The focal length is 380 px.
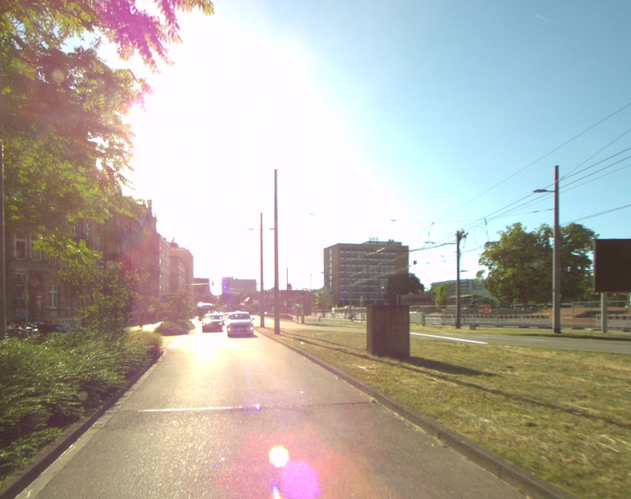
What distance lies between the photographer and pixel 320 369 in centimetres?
983

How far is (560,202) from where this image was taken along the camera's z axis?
87.5 feet

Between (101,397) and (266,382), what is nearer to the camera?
(101,397)

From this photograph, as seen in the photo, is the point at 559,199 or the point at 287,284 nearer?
the point at 559,199

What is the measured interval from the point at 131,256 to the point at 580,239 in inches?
3359

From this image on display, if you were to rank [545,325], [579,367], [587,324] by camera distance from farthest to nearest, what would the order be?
[545,325], [587,324], [579,367]

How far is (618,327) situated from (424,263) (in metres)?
15.3

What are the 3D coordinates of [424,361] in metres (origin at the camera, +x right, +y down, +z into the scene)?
(3.34, 3.63, 12.79)

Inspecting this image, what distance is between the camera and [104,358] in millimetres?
6394

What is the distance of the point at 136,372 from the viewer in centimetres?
762

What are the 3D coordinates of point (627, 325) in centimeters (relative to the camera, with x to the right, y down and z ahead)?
(2323, 630, 3473)

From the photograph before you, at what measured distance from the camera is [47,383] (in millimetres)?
4292

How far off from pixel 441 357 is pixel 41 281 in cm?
2818

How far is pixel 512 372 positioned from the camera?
445 inches

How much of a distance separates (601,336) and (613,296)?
241cm

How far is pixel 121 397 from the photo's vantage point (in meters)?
6.12

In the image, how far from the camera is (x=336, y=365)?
11093mm

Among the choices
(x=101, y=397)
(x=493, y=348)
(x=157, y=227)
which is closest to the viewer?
(x=101, y=397)

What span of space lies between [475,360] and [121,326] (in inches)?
468

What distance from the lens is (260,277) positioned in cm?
3234

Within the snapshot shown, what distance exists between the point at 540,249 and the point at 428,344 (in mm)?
80843

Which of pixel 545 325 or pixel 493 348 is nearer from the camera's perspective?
pixel 493 348

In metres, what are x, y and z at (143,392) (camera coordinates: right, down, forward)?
(-3.60, 2.92, 7.08)
